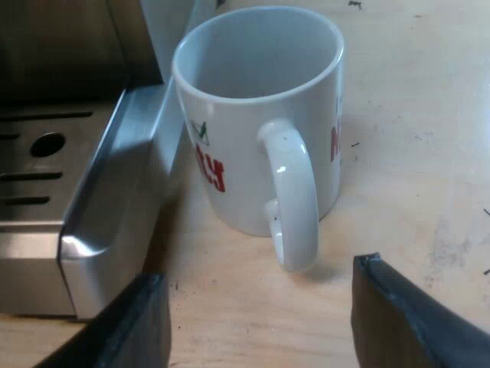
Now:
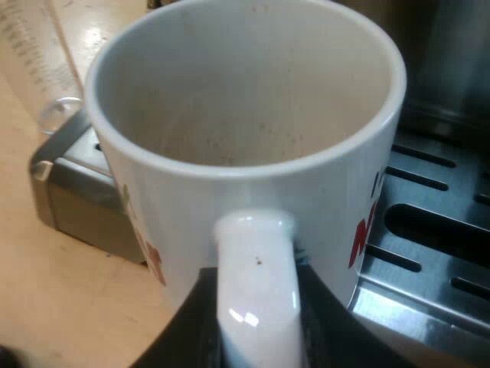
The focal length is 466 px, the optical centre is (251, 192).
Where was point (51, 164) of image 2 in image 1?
out of view
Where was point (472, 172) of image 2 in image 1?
out of view
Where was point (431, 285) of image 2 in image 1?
out of view
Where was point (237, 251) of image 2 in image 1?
moved
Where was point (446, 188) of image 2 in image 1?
out of view
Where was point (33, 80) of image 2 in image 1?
out of view
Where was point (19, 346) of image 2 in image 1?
out of view
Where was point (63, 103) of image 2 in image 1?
out of view
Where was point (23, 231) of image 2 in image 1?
out of view
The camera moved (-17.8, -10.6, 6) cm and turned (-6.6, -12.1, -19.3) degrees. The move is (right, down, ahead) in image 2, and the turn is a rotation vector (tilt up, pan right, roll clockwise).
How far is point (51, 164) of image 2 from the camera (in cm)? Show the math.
Match in image 1: out of view, so can't triangulate
Depth by eye ~ 25.2 cm
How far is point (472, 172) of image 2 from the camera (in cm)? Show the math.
Match in image 1: out of view, so can't triangulate
Depth by eye ~ 23.2 cm
